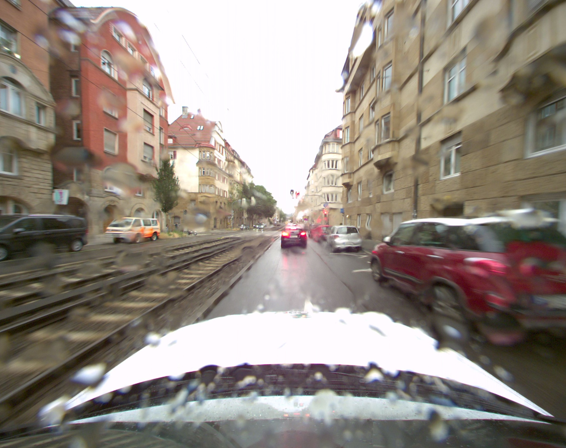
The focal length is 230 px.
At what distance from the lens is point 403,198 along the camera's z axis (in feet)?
44.6

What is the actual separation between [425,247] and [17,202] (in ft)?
70.2

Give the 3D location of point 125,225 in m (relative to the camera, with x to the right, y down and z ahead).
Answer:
(-11.19, 0.13, 16.49)

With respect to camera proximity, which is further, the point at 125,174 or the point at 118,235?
the point at 125,174

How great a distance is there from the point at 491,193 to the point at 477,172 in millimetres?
1025

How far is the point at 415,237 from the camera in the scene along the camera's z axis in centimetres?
414

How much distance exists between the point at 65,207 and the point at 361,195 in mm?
25451

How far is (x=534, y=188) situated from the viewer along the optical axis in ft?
20.2

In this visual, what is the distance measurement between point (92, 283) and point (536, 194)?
39.2ft

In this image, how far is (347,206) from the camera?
27028 millimetres

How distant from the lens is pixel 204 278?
6368 millimetres

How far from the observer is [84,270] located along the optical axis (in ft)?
24.8

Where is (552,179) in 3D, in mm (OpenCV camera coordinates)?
(7037, -1154, 5717)

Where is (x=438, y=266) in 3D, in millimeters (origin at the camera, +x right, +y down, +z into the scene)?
(2360, 643, 3374)

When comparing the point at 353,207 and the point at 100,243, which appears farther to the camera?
the point at 353,207

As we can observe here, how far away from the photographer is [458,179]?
9.01m

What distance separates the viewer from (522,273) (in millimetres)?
2639

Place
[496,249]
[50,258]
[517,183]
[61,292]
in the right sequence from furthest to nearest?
[50,258]
[517,183]
[61,292]
[496,249]

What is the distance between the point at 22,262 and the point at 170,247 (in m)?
6.15

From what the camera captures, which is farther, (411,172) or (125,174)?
(125,174)

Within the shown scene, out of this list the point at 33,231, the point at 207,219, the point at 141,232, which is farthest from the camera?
the point at 207,219

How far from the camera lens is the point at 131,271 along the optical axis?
7.51 metres

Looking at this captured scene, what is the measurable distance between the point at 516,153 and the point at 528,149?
27 centimetres
